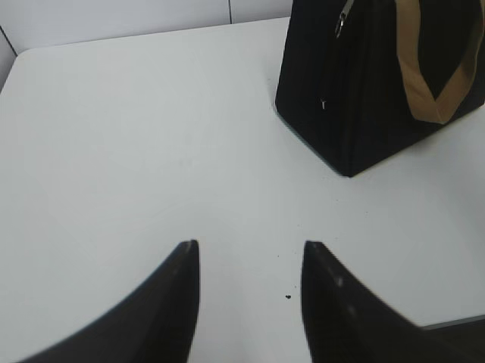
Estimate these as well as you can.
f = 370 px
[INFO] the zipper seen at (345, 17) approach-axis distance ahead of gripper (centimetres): 25
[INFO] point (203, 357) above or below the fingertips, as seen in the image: below
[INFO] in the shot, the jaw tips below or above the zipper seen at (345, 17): below
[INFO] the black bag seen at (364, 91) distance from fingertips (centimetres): 27
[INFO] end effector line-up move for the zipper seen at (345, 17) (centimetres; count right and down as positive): 8, -8
